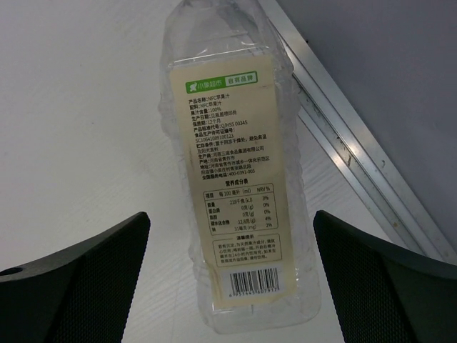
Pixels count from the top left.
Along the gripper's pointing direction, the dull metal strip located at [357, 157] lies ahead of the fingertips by 7.3 cm.
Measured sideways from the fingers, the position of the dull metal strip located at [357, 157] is 10.0 cm right.
